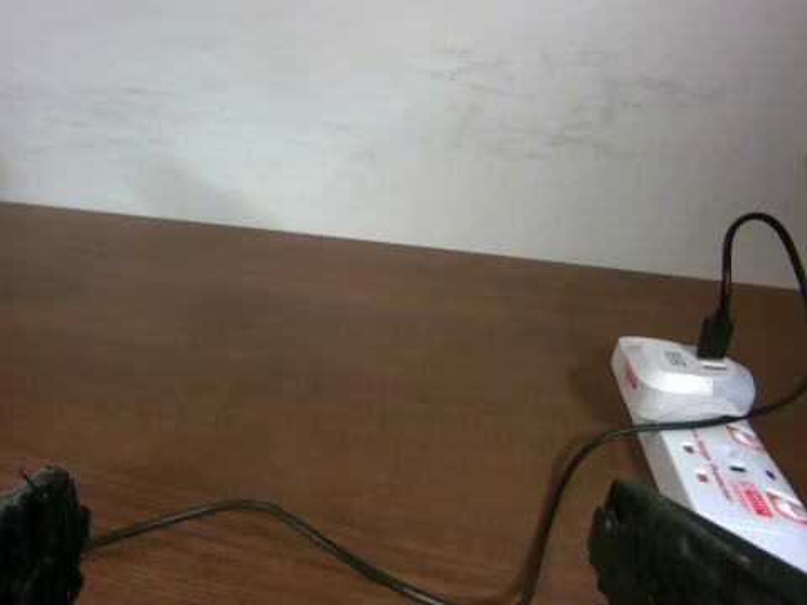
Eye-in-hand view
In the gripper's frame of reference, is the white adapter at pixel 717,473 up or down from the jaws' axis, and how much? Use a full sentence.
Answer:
In the tool frame, the vertical correction needed to align with the white adapter at pixel 717,473 is 14.1 cm down.
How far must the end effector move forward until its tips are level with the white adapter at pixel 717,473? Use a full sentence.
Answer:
The fingertips would come level with the white adapter at pixel 717,473 after a forward move of 16.3 cm.
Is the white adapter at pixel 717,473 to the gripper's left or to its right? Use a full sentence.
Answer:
In this image, the white adapter at pixel 717,473 sits on the gripper's right.
